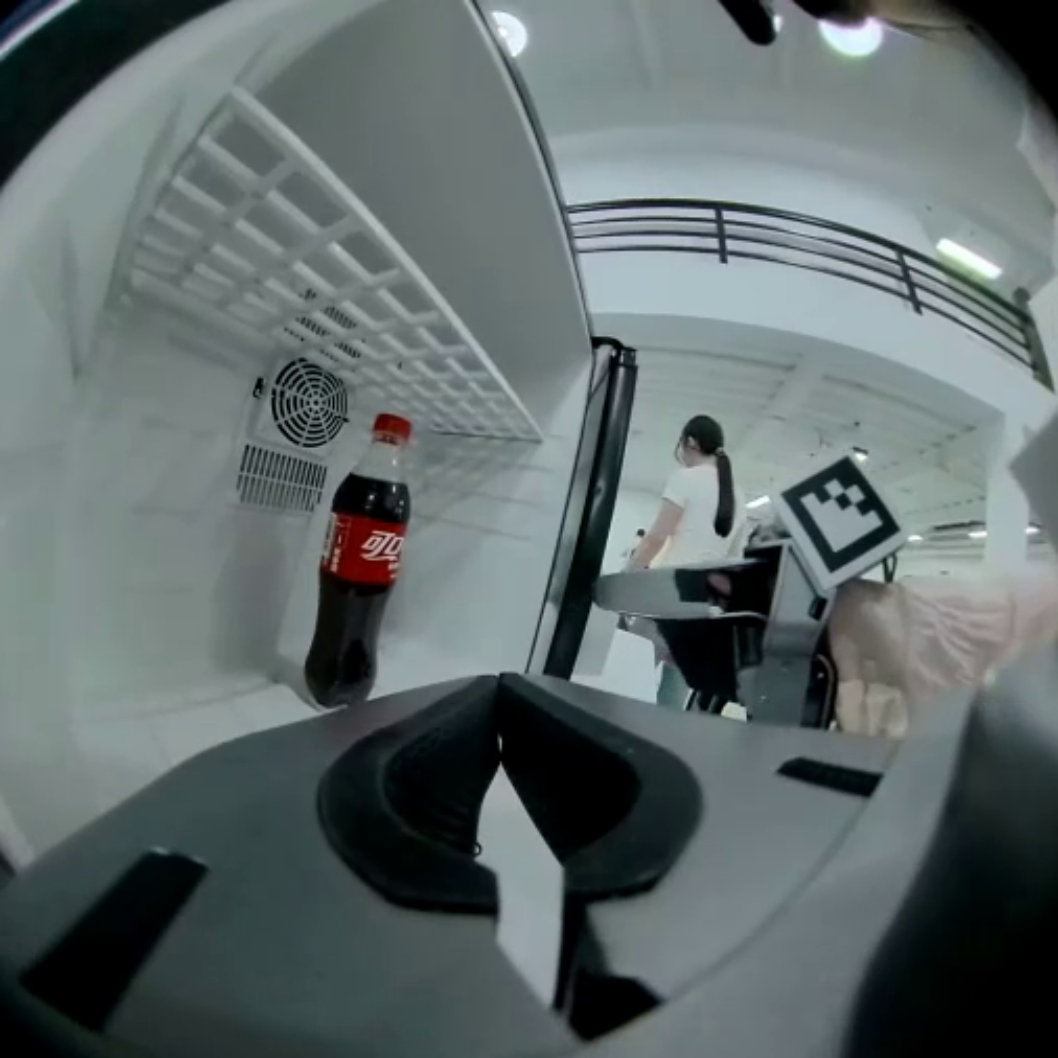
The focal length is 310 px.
For a two-finger grasp, how wide is the red label at (364, 548)? (in inches) Number only. -> 2
